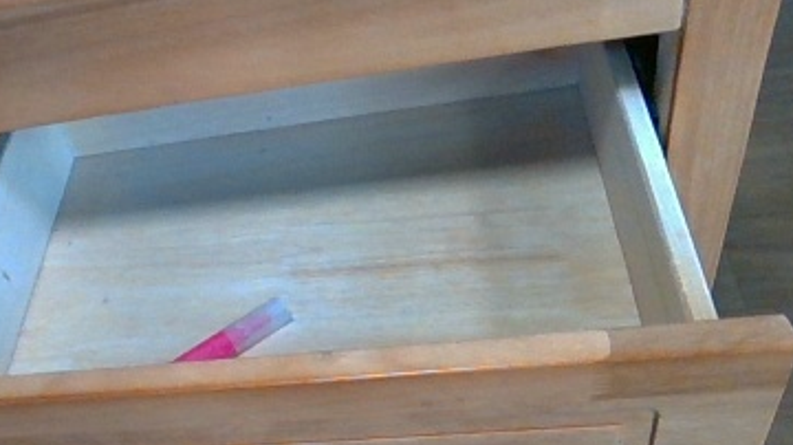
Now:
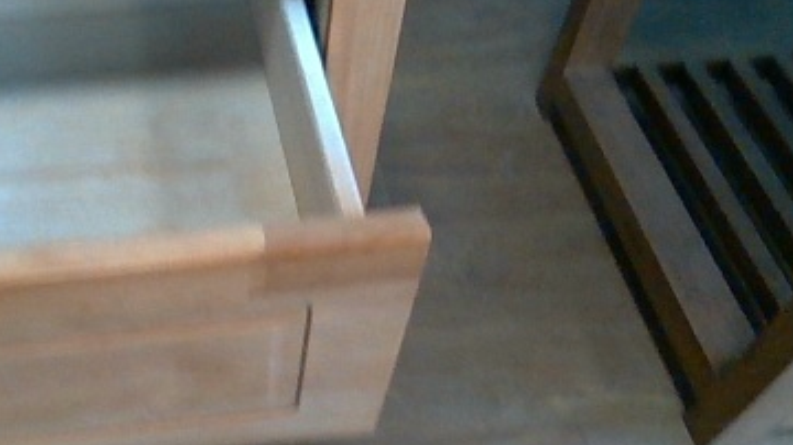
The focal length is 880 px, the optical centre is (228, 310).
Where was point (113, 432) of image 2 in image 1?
out of view
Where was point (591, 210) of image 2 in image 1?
out of view
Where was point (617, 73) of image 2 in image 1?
out of view
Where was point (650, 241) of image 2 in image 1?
out of view
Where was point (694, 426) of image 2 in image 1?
out of view
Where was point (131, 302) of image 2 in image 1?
[470, 400]
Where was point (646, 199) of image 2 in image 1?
out of view
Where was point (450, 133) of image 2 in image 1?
out of view
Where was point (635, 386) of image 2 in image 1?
out of view
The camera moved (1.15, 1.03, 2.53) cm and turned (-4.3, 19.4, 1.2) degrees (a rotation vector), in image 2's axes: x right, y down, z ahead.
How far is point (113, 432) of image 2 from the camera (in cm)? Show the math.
In image 1: out of view, so can't triangulate
Depth ≈ 38.8 cm
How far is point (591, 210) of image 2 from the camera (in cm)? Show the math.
In image 1: out of view, so can't triangulate
Depth ≈ 76.6 cm
